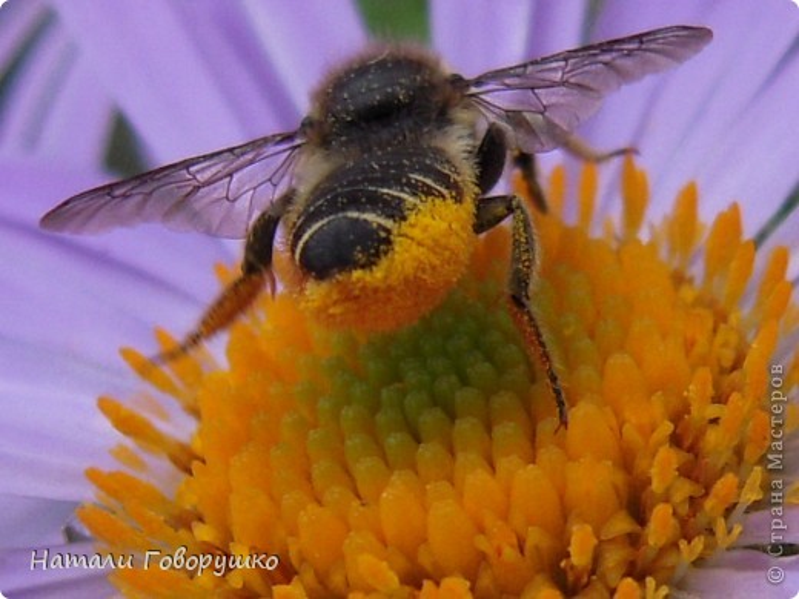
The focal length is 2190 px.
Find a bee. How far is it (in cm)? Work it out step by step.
Pixel: (387, 183)
Endpoints: (42, 225), (710, 36)
Apparent size = sqrt((710 - 42)**2 + (225 - 36)**2) = 694 px
Physical size ~ 1.8 cm
Depth = focal length * physical size / apparent size = 2190 * 1.8 / 694 = 5.7 cm
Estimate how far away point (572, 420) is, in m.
0.060
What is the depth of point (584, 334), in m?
0.064
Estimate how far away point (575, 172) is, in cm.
7.3
